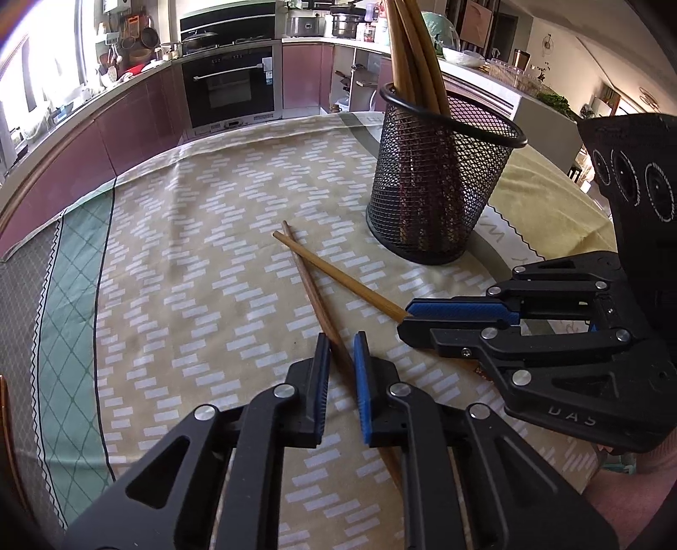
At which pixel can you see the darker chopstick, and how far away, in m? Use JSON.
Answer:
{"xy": [315, 296], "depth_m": 0.146}

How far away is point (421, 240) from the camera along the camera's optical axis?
0.16 metres

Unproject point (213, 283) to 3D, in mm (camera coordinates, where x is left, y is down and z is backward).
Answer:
(78, 5, -146)

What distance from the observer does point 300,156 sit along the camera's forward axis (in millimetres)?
238

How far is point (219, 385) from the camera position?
112mm

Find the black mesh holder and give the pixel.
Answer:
[440, 178]

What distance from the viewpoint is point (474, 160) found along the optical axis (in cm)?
10.7

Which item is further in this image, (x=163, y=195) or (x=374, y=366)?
(x=163, y=195)

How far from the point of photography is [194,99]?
1.53 metres

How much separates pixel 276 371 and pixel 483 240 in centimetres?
17.7

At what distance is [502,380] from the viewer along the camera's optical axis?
7.4cm

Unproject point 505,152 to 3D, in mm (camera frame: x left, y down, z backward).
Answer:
(-85, -63, -103)

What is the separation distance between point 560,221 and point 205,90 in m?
2.37

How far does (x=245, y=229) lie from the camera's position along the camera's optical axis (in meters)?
0.17

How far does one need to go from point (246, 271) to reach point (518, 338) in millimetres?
148

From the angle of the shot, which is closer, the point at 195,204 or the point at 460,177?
the point at 460,177

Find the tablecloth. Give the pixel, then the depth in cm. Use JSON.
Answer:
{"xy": [177, 262], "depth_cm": 15.2}

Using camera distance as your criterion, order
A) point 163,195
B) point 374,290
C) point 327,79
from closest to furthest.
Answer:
point 374,290 → point 163,195 → point 327,79

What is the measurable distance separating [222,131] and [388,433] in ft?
8.16

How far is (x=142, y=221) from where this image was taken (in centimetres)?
17.1
